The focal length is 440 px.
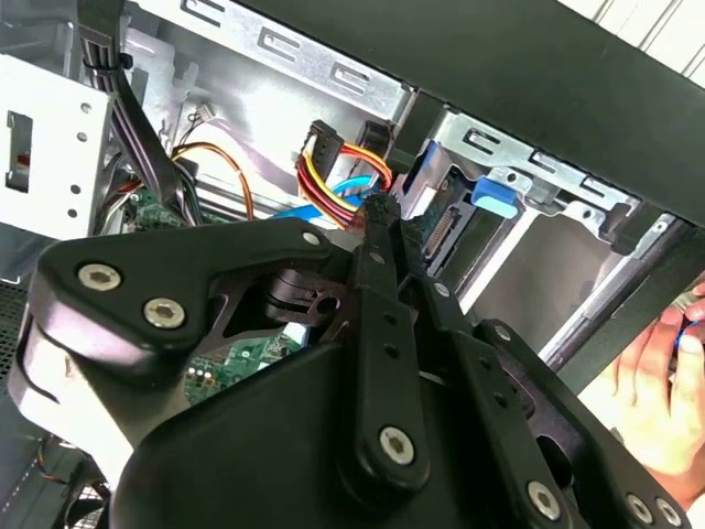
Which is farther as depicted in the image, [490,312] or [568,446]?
[490,312]

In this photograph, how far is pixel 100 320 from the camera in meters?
0.063

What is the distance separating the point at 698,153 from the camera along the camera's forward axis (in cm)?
14.1

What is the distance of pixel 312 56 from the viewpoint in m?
0.126

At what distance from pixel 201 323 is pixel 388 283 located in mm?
51

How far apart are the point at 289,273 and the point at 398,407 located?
4.7cm

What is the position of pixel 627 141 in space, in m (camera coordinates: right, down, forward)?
(0.088, -0.039, 0.138)

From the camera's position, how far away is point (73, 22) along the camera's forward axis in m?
0.166

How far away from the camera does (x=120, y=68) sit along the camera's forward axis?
0.159m

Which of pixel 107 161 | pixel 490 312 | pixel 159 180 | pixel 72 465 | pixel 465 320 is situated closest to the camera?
pixel 465 320

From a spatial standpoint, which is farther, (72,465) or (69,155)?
(72,465)

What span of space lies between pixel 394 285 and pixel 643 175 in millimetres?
100

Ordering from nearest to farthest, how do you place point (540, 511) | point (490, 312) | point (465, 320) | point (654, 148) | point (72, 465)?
point (540, 511) → point (465, 320) → point (654, 148) → point (490, 312) → point (72, 465)

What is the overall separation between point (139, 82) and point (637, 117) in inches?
8.96

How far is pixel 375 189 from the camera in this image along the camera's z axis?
0.238 m

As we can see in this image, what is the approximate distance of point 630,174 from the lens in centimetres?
14.4

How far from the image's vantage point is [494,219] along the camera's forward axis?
174 millimetres

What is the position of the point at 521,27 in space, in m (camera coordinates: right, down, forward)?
(0.048, -0.066, 0.121)

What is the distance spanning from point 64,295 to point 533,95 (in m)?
0.130

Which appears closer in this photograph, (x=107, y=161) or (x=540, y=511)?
(x=540, y=511)

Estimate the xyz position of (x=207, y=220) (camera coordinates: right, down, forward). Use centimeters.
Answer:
(-10.3, -3.0, 31.4)

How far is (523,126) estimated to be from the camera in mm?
135

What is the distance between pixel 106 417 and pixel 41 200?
0.127 meters
